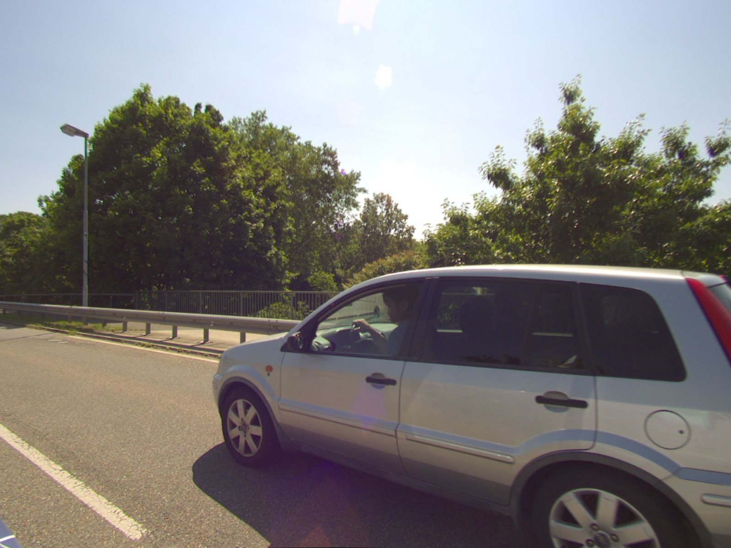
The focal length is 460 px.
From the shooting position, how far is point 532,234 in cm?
1259

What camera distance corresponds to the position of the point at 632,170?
1040 cm

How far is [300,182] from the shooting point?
125ft

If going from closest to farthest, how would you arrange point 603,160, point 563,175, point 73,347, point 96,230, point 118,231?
point 73,347
point 563,175
point 603,160
point 118,231
point 96,230

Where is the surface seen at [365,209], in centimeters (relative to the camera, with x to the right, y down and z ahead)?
(-6, -727, 5335)

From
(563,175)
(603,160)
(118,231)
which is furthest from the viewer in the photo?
(118,231)

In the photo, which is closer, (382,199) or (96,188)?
(96,188)

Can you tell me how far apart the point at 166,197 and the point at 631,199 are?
1815 centimetres

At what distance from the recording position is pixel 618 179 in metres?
10.4

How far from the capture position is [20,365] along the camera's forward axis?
7862 mm

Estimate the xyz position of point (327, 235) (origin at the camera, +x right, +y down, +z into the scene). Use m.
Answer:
(-3.54, -3.42, 41.26)

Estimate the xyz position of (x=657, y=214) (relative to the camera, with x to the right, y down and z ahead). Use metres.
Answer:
(6.86, -1.37, 11.35)

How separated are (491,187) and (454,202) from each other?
45.5 inches

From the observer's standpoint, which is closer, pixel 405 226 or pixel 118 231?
pixel 118 231

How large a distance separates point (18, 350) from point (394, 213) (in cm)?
4541

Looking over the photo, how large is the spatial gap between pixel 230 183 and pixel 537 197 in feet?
50.6

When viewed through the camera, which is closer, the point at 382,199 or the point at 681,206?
the point at 681,206

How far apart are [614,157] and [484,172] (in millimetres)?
3326

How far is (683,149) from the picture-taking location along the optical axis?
1347cm

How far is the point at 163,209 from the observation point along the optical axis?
20.2 m

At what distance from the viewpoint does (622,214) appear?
10895 millimetres

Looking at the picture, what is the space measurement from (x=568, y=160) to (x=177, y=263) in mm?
15748

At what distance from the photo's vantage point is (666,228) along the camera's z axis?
444 inches
